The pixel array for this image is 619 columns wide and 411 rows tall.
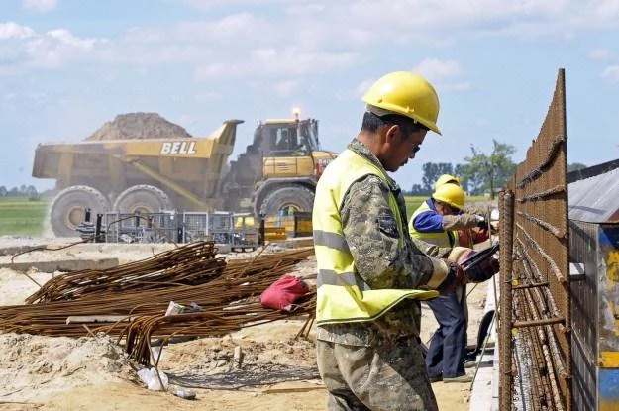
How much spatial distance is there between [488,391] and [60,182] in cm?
2884

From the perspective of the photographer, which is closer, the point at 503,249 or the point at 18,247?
the point at 503,249

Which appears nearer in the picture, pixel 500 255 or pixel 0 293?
pixel 500 255

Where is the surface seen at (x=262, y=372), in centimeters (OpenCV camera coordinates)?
(-43, 154, 1017)

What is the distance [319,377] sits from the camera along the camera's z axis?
973 centimetres

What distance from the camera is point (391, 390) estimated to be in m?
4.02

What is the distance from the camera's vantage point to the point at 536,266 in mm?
6656

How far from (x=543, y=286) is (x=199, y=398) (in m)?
4.23

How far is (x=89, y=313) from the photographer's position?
1029 cm

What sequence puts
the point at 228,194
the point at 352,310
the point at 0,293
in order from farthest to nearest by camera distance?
the point at 228,194, the point at 0,293, the point at 352,310

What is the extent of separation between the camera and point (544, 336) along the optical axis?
5.43 meters

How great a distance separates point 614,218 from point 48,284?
7.99 metres

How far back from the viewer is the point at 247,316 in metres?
9.73

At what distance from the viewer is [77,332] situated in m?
10.1

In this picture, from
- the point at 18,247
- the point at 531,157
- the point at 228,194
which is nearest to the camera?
the point at 531,157

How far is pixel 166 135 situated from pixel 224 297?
1202 inches

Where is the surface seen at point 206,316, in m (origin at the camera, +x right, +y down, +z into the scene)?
(-0.91, 0.98, 9.77)

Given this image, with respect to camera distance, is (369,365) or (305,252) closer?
(369,365)

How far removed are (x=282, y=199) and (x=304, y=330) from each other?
18.8 meters

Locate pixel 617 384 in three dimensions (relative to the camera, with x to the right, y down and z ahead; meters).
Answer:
(1.09, 0.64, 3.92)

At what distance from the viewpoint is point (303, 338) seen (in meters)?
11.5

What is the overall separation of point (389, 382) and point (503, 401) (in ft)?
2.29

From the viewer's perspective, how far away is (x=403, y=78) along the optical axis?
4.21 metres
